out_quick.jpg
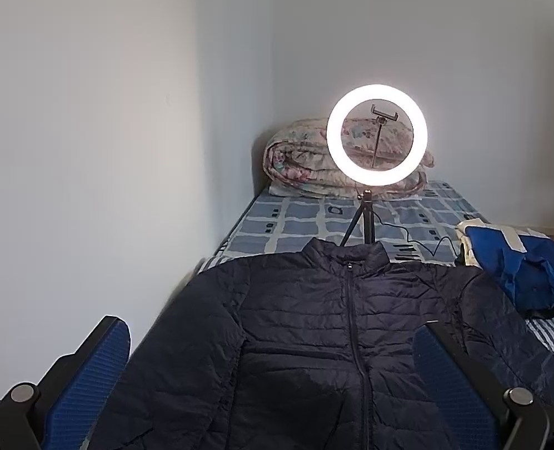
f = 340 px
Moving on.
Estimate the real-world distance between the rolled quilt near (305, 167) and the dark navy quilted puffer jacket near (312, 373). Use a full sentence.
As the crow flies, the rolled quilt near (305, 167) to the dark navy quilted puffer jacket near (312, 373) is 1014 mm.

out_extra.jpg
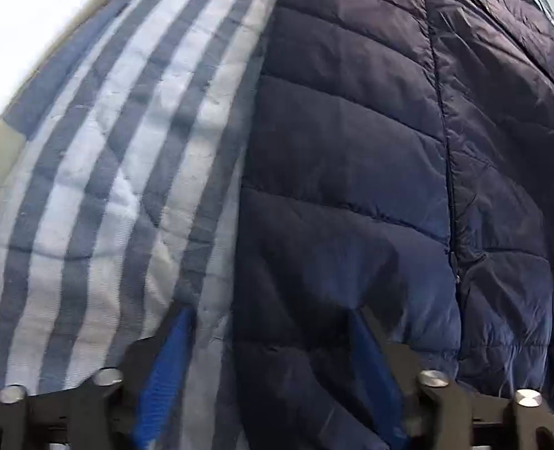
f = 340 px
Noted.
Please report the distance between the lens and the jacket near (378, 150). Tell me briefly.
The jacket near (378, 150) is at a depth of 153 mm.

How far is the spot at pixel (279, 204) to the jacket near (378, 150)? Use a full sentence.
The straight-line distance between the spot at pixel (279, 204) and the jacket near (378, 150) is 57 mm.

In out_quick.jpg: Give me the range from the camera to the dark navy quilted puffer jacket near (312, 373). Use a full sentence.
The dark navy quilted puffer jacket near (312, 373) lies at roughly 487 mm from the camera.

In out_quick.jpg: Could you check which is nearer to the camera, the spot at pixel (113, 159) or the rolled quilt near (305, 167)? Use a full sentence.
In the depth comparison of the spot at pixel (113, 159) and the rolled quilt near (305, 167), the closer one is the spot at pixel (113, 159).

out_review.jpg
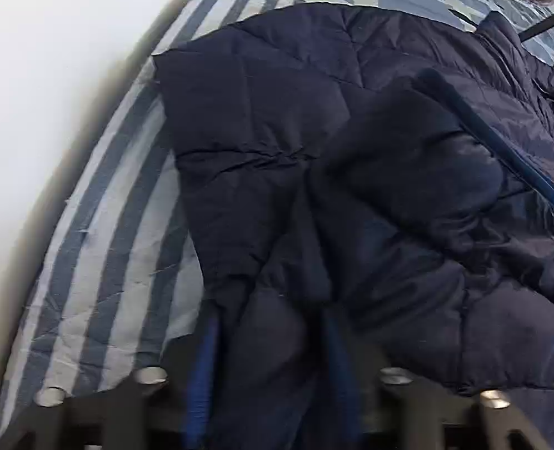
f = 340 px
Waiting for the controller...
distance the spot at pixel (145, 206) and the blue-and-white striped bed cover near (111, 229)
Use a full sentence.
Measured point to point, the spot at pixel (145, 206) and the blue-and-white striped bed cover near (111, 229) are 19 mm apart.

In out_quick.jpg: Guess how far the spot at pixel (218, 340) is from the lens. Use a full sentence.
The spot at pixel (218, 340) lies at roughly 568 mm from the camera.

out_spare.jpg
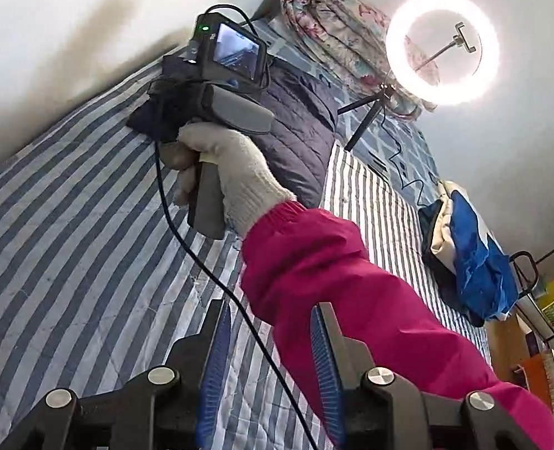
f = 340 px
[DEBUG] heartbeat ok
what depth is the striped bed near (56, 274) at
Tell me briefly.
The striped bed near (56, 274) sits 251 mm from the camera.

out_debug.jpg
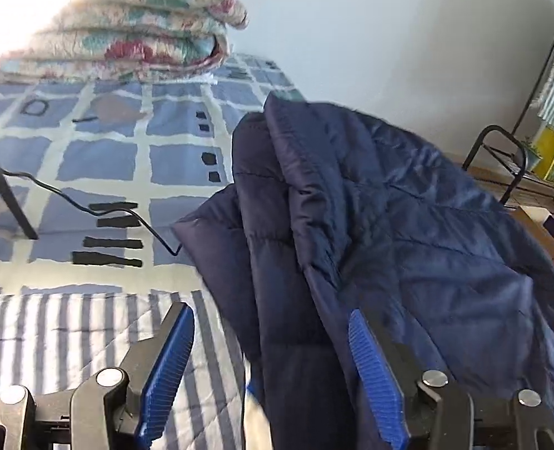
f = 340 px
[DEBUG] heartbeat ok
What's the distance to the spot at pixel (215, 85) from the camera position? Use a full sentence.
The spot at pixel (215, 85) has a depth from the camera of 654 mm.

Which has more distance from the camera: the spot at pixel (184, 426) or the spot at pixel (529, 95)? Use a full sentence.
Seen from the camera, of the spot at pixel (529, 95) and the spot at pixel (184, 426) the further one is the spot at pixel (529, 95).

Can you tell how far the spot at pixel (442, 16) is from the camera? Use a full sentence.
Along the camera's viewing axis, the spot at pixel (442, 16) is 1126 mm out.

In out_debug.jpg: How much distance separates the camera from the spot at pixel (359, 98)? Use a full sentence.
The image puts the spot at pixel (359, 98) at a depth of 1347 mm.

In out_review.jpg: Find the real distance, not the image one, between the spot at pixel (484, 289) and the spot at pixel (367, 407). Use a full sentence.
Measured in 3D, the distance from the spot at pixel (484, 289) to the spot at pixel (367, 407) is 102 mm.

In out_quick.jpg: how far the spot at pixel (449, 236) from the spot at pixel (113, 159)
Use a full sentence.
As the crow flies, the spot at pixel (449, 236) to the spot at pixel (113, 159) is 1059 mm.

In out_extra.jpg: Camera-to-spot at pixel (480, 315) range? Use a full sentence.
In camera coordinates, the spot at pixel (480, 315) has a depth of 153 mm.

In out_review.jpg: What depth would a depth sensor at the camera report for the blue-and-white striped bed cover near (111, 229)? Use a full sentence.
The camera sees the blue-and-white striped bed cover near (111, 229) at a depth of 143 mm.

